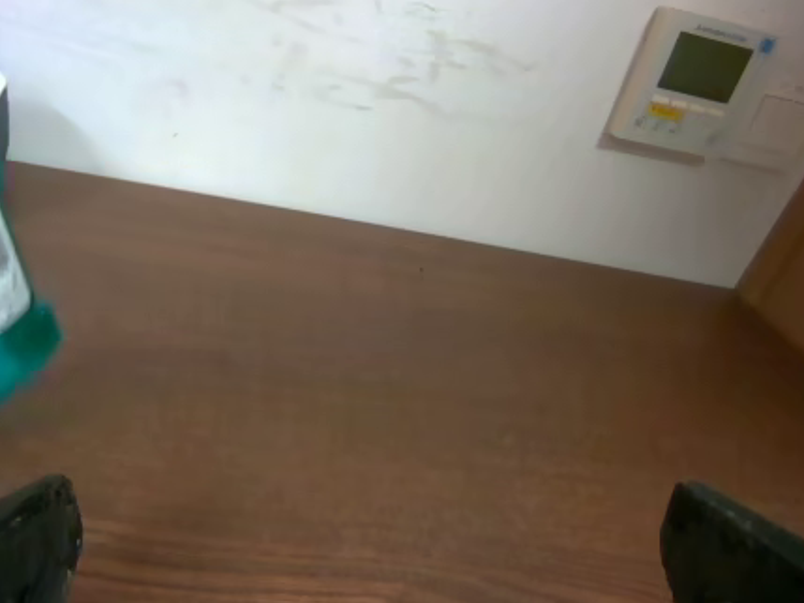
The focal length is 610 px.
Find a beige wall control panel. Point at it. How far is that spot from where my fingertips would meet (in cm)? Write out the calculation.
Where the fingertips would meet: at (368, 509), depth ≈ 9.5 cm
Beige wall control panel: at (707, 79), depth ≈ 60.4 cm
Forward = object depth - fingertip depth = 60.4 - 9.5 = 50.9 cm
Right of the fingertips ≈ 33.9 cm
Down from the fingertips ≈ -24.2 cm
Straight-line distance = √(forward² + right² + down²) = √(50.9² + 33.9² + (-24.2)²) = 65.8 cm
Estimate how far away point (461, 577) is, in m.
0.291
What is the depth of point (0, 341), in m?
0.284
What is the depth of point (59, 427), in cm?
31.2
